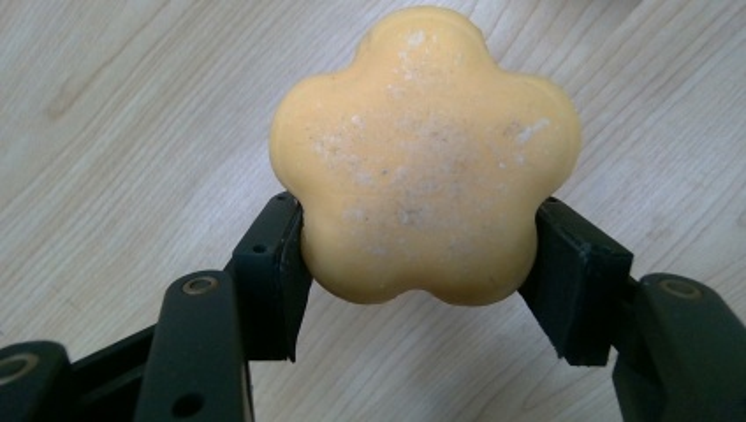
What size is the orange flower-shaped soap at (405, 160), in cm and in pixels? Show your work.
Physical span ≈ 5.3 cm
Edge pixels: (301, 82), (533, 256)
Span in the image = √((533 − 301)² + (256 − 82)²) = 290 px
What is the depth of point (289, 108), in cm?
6.6
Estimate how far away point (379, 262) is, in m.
0.07
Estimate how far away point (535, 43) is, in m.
0.14
